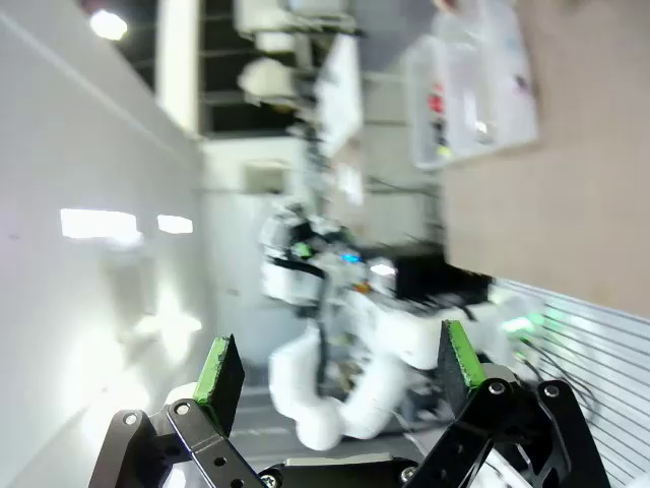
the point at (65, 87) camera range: 1.65 m
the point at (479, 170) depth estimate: 0.86 m
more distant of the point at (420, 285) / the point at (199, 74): the point at (199, 74)
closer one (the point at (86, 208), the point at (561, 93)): the point at (561, 93)
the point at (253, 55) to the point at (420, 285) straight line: 3.98 m
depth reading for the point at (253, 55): 4.47 m
